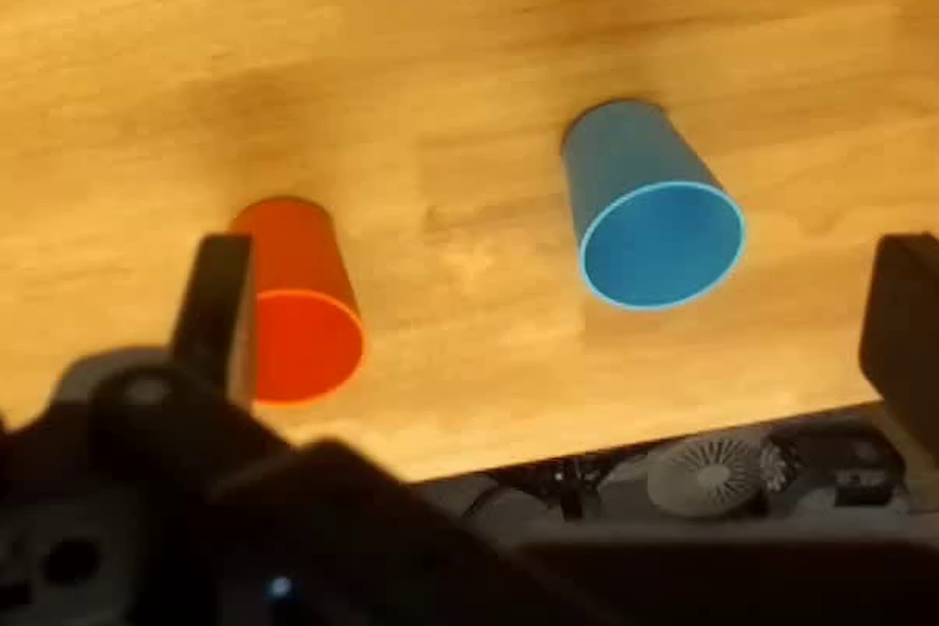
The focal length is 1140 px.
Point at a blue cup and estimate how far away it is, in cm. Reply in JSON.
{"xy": [662, 231], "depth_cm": 57.9}
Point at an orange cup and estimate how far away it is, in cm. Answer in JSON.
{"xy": [309, 270], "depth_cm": 54.5}
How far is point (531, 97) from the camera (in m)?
0.574
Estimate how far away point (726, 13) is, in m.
0.558
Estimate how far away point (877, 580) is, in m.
0.091
